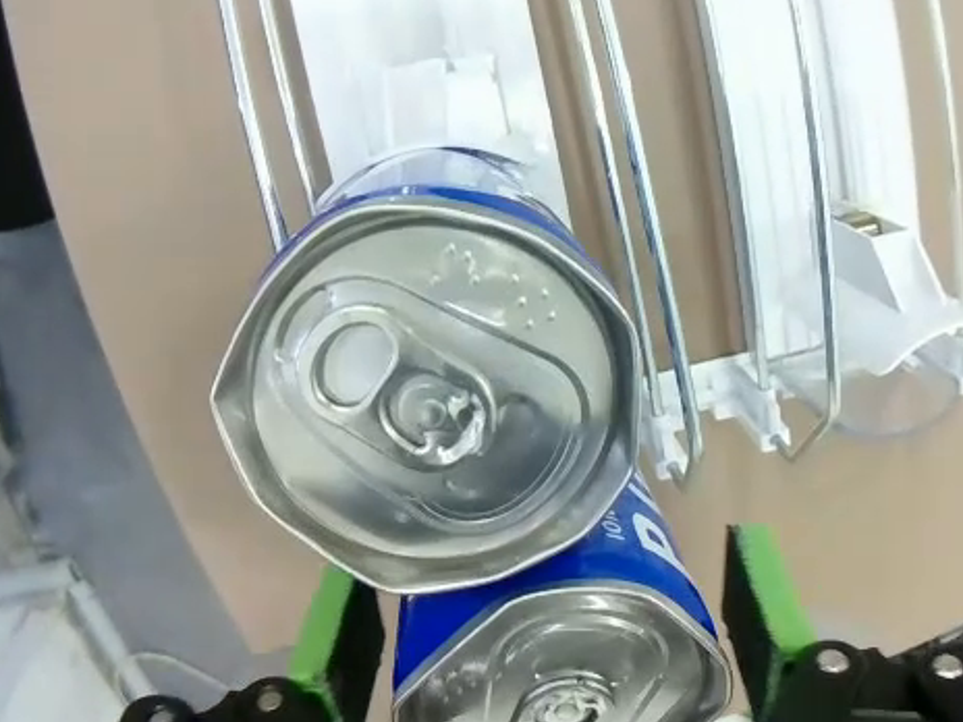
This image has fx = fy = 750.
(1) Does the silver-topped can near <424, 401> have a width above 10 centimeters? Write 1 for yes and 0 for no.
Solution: 0
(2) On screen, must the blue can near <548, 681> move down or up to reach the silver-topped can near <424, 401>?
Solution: up
